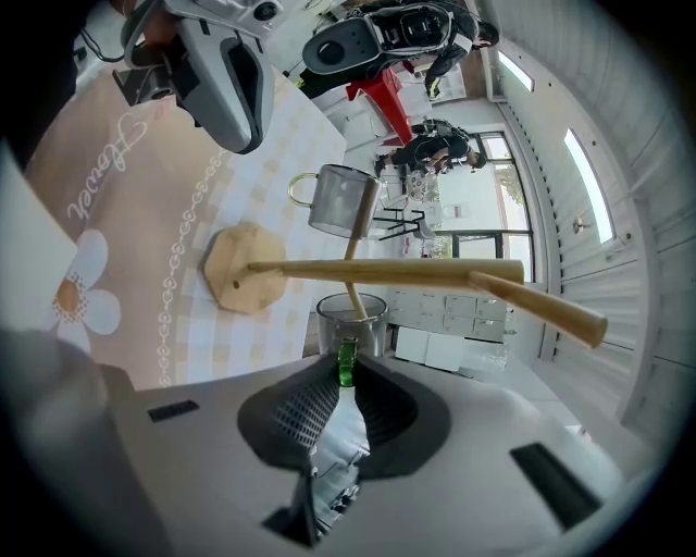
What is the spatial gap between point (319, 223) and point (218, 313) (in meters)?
0.235

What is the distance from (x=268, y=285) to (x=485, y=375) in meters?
3.305

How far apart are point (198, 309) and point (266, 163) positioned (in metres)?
0.292

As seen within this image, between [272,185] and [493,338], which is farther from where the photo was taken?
[493,338]

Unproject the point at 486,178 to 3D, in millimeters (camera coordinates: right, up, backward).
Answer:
(2998, 2073, -2574)

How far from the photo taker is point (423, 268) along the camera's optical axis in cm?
9.8

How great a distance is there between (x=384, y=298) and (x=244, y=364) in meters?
2.606

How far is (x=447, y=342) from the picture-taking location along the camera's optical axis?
2112 millimetres

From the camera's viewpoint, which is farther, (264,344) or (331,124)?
(331,124)

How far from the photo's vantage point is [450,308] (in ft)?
7.223

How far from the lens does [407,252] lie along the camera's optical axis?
2.952m

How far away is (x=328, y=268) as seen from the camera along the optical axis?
5.72 inches

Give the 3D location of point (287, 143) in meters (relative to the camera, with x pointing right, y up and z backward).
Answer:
(-0.134, 0.300, -0.300)

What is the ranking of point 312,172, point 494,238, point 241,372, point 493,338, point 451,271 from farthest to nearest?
point 494,238 > point 493,338 > point 312,172 > point 241,372 > point 451,271

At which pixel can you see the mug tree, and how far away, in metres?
(413, 273), 0.102 metres

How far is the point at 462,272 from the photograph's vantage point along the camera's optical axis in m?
0.085

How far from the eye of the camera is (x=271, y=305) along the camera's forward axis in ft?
1.003

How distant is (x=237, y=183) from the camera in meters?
0.232
